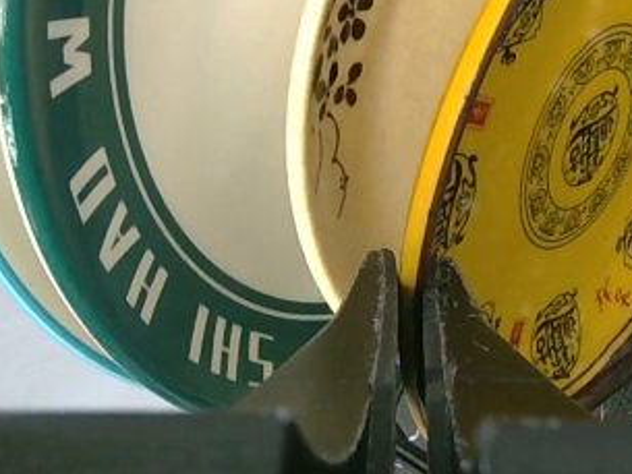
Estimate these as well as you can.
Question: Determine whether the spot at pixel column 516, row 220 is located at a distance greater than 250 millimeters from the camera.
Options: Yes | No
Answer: No

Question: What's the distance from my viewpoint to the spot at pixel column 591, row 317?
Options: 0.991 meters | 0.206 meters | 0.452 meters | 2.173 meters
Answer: 0.206 meters

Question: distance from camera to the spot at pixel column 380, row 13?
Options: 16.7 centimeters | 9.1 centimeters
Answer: 16.7 centimeters

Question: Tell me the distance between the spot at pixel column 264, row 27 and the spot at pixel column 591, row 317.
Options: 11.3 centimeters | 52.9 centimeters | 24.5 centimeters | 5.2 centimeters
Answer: 11.3 centimeters

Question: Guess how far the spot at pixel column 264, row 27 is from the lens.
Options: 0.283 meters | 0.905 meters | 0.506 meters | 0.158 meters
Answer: 0.158 meters

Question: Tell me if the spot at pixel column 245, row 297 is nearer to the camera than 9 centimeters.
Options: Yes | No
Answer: No

